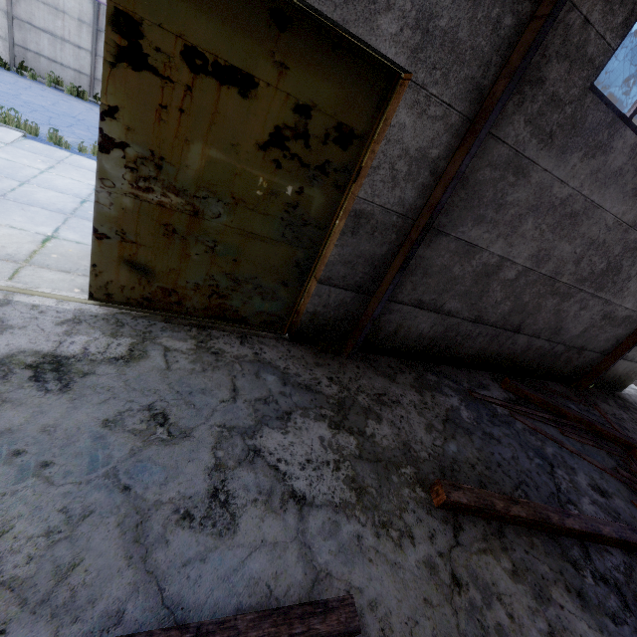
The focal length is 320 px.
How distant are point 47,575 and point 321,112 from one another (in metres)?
4.73

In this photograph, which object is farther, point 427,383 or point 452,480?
point 427,383

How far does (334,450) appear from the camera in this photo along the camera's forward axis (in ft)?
12.7

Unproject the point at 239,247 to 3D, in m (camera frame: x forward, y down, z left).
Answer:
(4.37, -0.98, 1.08)

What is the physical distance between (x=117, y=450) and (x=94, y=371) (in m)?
1.02

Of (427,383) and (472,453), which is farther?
(427,383)

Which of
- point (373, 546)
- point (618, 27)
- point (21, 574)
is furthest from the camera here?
point (618, 27)

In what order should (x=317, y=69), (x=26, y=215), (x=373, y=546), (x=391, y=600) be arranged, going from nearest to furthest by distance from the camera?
(x=391, y=600), (x=373, y=546), (x=317, y=69), (x=26, y=215)

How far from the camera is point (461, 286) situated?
223 inches

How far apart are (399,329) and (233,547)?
169 inches

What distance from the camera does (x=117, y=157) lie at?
3420 mm

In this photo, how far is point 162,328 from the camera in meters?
4.38

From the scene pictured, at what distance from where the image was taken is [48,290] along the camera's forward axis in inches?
166

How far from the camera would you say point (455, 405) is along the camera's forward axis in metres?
5.80

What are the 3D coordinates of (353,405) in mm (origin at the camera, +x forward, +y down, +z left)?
(4680, 1280, -519)

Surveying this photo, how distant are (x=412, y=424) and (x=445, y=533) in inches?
60.6

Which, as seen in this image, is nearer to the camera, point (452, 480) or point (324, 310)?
point (452, 480)

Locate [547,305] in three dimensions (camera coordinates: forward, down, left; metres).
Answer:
(6.68, -0.28, -4.81)

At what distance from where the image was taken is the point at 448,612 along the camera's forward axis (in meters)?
2.89

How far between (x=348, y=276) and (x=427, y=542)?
345cm

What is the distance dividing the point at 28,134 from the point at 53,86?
882 centimetres

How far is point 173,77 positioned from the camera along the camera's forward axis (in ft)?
10.4

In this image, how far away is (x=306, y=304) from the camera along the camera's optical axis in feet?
16.5
